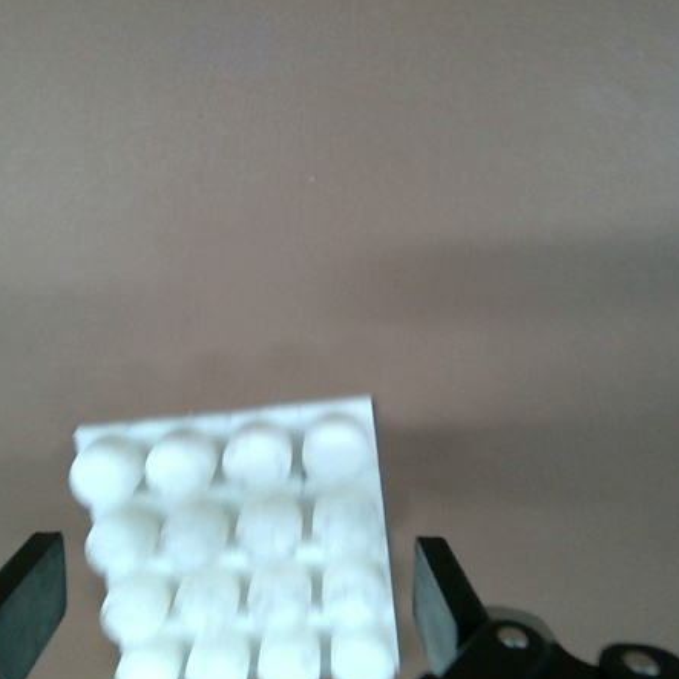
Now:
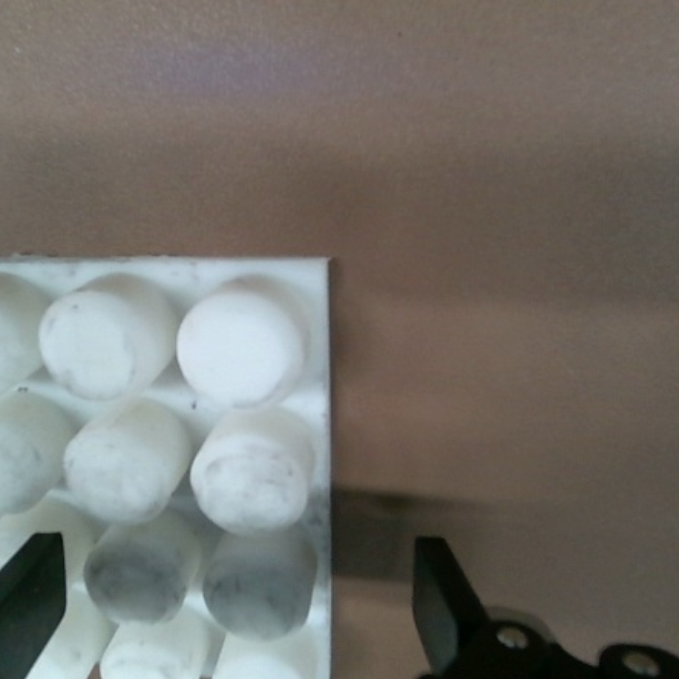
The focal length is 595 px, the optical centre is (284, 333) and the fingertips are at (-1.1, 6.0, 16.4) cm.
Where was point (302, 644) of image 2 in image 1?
[382, 629]
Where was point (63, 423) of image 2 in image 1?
[223, 512]
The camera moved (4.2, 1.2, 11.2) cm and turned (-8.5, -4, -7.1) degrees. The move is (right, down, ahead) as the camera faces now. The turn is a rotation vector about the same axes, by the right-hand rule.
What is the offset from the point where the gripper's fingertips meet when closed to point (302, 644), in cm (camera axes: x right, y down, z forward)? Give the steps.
Match in image 1: (382, 629)
Lens distortion: small
Without the rotation = (382, 629) rotated by (8.5, 4, 7.1) degrees = (387, 540)
Shift in y = 540 − 644 = -104 px
Pixels from centre = 540 − 333 = 207 px
Depth = (focal length × move down − pixels from centre × move ahead) / shift = (595 × 1.2 − 207 × 11.2) / (-104) = (714 − 2318.4) / (-104) = -1604.4 / (-104) = 15.4 cm
Right of the camera = (x − centre x) × depth / focal length = (302 − 284) × 15.4 / 595 = 0.5 cm
Down from the camera = (y − centre y) × depth / focal length = (644 − 333) × 15.4 / 595 = 8.0 cm
Offset = (right, down, depth) − fingertips = (0.5, 8.0, 15.4) − (-1.1, 6.0, 16.4) = (1.6, 2.0, -1.0) cm
Between the fingers? no
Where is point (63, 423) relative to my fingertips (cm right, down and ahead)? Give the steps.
Match in image 1: (223, 512)
Lens distortion: small
Without the rotation = (223, 512) rotated by (8.5, 4, 7.1) degrees = (250, 413)
Shift in x = 250 − 63 = 187 px
Pixels from centre = 250 − 284 = -34 px
Depth = (focal length × move right − pixels from centre × move ahead) / shift = (595 × 4.2 − (-34) × 11.2) / 187 = (2499 − (-380.8)) / 187 = 2879.8 / 187 = 15.4 cm
Right of the camera = (x − centre x) × depth / focal length = (63 − 284) × 15.4 / 595 = -5.7 cm
Down from the camera = (y − centre y) × depth / focal length = (423 − 333) × 15.4 / 595 = 2.3 cm
Offset = (right, down, depth) − fingertips = (-5.7, 2.3, 15.4) − (-1.1, 6.0, 16.4) = (-4.6, -3.7, -1.0) cm
Between the fingers? no
